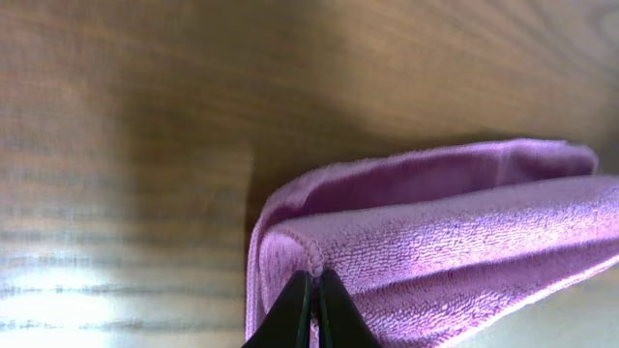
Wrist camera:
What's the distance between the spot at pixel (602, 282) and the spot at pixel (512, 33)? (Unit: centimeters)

28.5

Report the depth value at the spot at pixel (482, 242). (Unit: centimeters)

16.7

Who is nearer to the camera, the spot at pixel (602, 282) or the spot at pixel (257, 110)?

spot at pixel (257, 110)

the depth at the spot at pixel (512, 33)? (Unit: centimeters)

22.5

